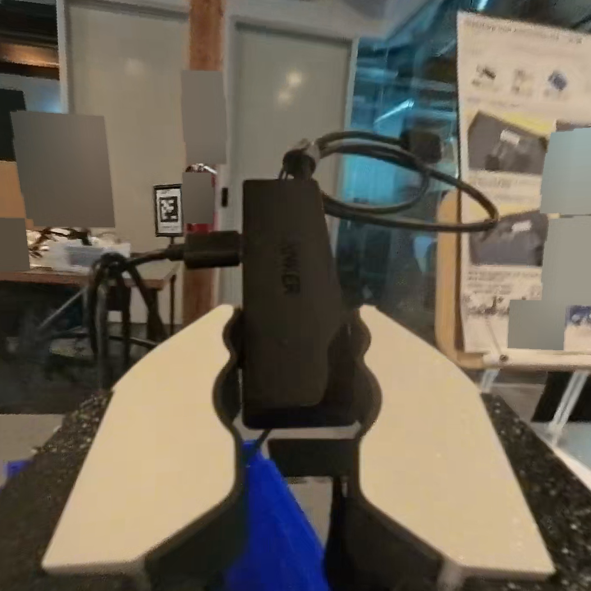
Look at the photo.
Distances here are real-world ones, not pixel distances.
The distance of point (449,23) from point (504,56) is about 377 cm.
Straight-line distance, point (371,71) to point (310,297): 450 cm.
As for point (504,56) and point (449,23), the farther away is point (449,23).
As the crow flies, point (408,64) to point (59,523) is 475 cm.
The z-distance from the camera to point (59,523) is 6 cm.
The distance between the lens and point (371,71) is 416 cm.
